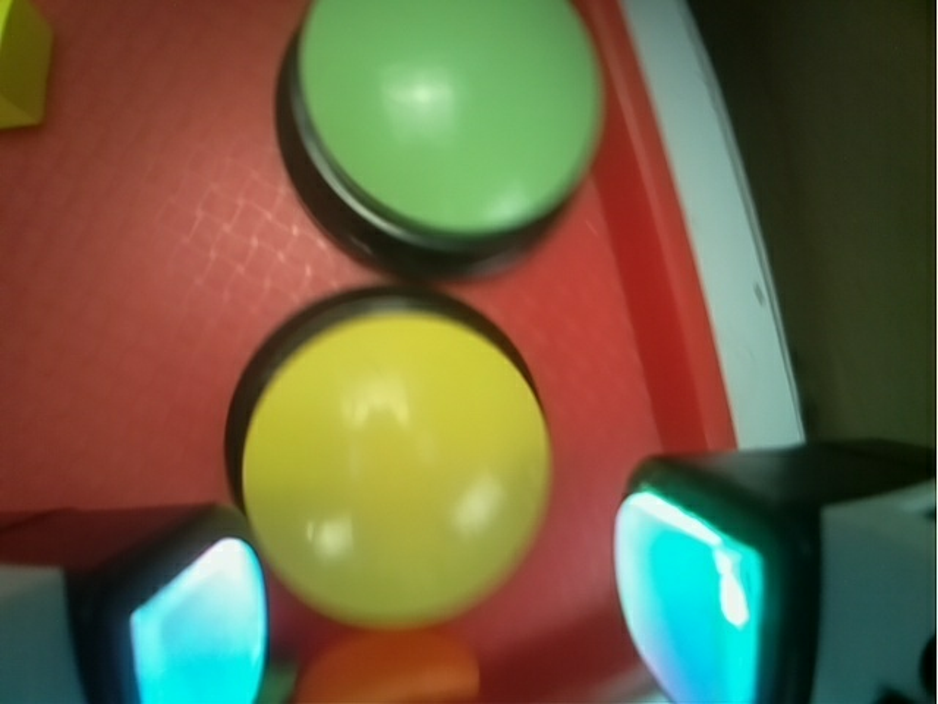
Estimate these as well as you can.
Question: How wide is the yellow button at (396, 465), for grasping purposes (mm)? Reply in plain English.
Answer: The yellow button at (396, 465) has a width of 70 mm.

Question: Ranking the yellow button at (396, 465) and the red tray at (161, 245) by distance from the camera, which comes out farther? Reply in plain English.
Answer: In terms of distance to the camera, between the yellow button at (396, 465) and the red tray at (161, 245) the larger belongs to the red tray.

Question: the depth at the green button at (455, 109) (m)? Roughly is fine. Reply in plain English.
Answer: The green button at (455, 109) has a depth from the camera of 0.11 m.

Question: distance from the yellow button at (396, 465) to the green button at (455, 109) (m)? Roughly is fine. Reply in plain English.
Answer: The green button at (455, 109) lies at a distance from the yellow button at (396, 465) of about 0.08 m.

